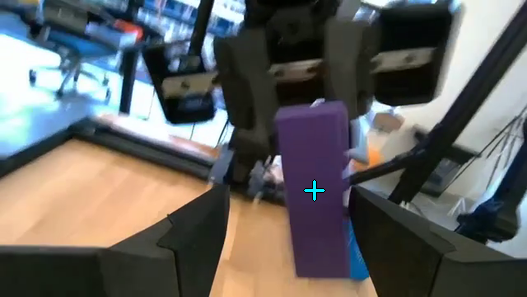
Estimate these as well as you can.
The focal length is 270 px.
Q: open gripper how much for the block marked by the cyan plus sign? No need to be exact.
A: 24 mm.
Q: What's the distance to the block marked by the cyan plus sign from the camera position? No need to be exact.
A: 105 mm.
